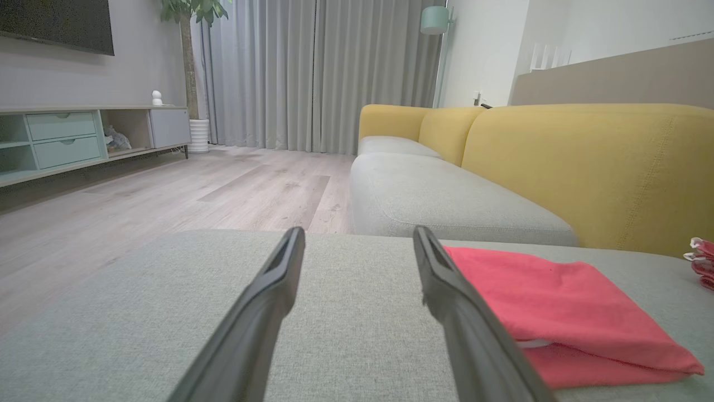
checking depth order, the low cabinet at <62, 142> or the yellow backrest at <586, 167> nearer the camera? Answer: The yellow backrest, it seems.
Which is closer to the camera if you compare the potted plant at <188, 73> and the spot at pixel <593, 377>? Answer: I'd say the spot at pixel <593, 377>.
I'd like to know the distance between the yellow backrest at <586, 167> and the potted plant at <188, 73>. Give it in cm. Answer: About 336.8 cm, straight-line.
